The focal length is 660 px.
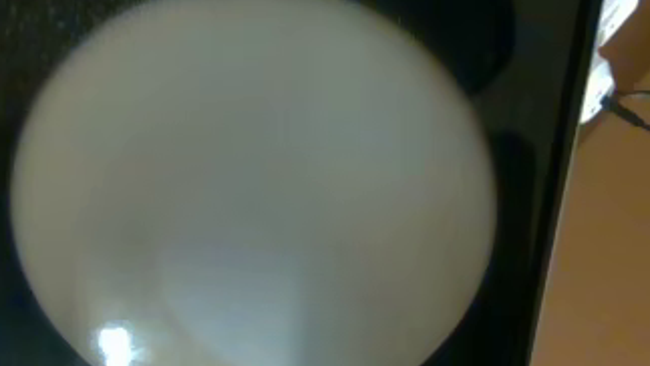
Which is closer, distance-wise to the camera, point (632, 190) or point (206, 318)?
point (206, 318)

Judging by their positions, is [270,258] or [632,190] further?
[632,190]

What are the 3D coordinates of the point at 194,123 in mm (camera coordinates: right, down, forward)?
(-15, -7, 73)

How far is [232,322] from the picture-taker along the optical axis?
8.0 centimetres

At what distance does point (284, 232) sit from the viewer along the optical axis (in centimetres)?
7.8

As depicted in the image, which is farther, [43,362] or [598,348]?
[598,348]

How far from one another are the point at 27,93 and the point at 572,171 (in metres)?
0.917

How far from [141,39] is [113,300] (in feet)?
0.103

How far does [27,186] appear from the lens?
0.073m

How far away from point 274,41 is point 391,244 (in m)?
0.028

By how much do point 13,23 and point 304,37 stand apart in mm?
31

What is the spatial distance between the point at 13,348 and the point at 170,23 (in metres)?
0.046

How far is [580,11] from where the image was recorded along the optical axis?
7.3 cm

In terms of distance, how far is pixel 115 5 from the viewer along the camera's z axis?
6.9 centimetres

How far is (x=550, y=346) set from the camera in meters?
0.886

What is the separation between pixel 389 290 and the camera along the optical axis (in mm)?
82

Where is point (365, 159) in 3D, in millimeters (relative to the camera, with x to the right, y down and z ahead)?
(4, -3, 76)

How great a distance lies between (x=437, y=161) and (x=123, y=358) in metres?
0.046

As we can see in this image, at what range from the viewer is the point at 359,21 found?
0.072 metres

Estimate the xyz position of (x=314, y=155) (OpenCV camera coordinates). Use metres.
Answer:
(-0.001, -0.003, 0.076)

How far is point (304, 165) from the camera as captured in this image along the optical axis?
76mm
